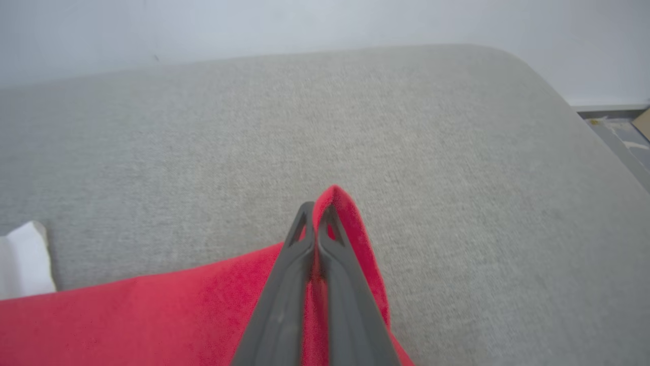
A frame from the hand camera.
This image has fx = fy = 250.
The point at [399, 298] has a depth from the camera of 5.1 inches.
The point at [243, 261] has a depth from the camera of 5.2 inches.
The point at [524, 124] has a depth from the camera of 8.6 inches.
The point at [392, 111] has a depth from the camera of 8.2 inches.
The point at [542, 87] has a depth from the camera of 10.5 inches.
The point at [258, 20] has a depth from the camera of 15.1 inches.
